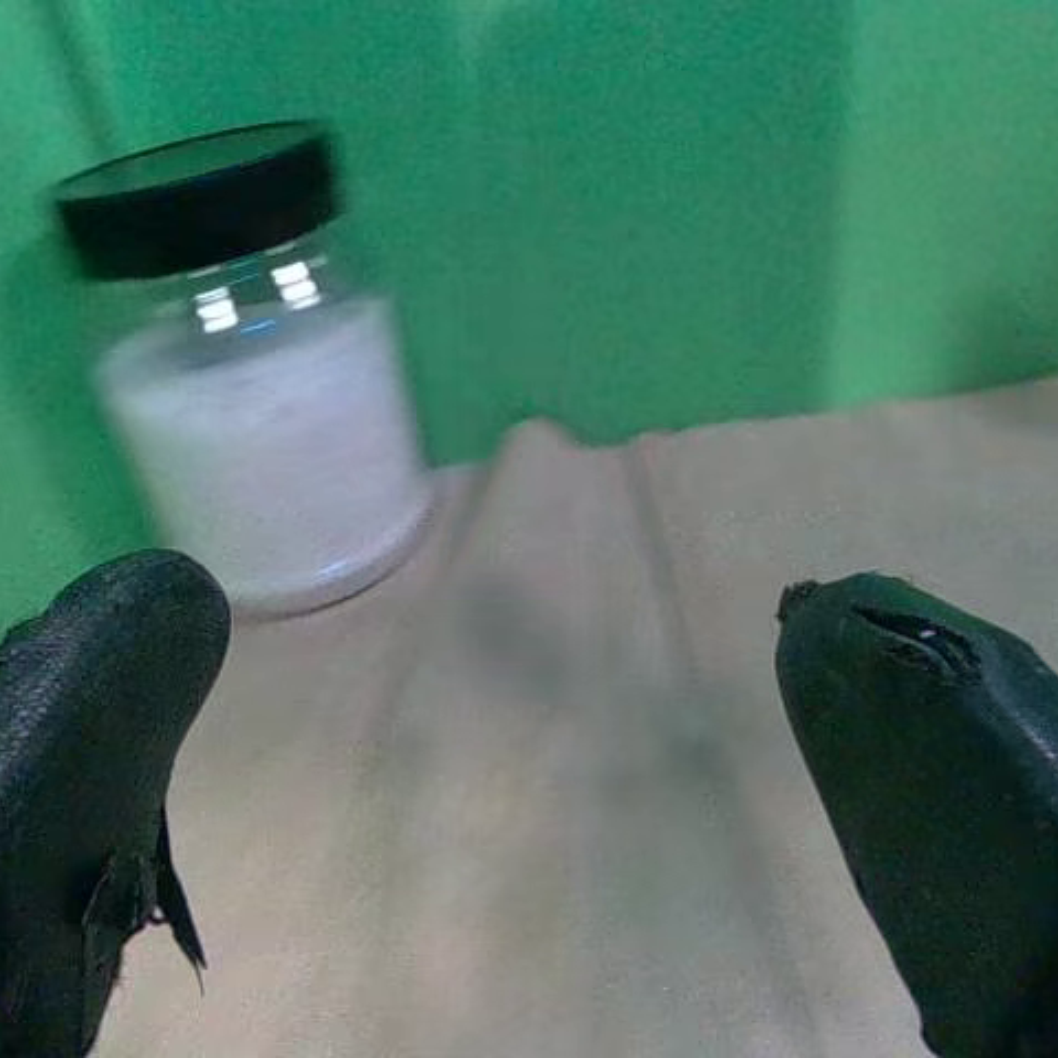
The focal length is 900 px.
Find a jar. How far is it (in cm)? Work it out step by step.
Pixel: (247, 375)
Endpoints: (105, 407), (397, 339)
Span in the image = √((397 - 105)² + (407 - 339)²) = 300 px
Actual span ≈ 10.8 cm
Depth = focal length × actual span / span in the image = 900 × 10.8 / 300 = 32.4 cm
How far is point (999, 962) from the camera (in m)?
0.067
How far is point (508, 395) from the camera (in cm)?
39.3
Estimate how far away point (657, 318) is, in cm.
36.7
